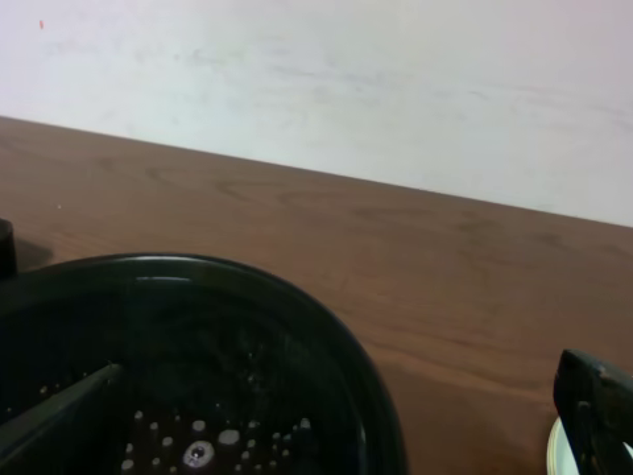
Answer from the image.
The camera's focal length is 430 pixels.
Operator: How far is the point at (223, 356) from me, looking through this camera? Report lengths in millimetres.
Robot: about 315 mm
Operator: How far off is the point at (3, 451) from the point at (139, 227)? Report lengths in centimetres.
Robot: about 43.9 cm
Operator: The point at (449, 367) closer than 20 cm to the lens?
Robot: no
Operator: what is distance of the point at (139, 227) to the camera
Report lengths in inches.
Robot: about 18.6 in
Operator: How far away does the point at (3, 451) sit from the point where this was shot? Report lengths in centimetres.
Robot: about 6.3 cm
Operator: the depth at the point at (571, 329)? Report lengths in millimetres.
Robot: about 361 mm
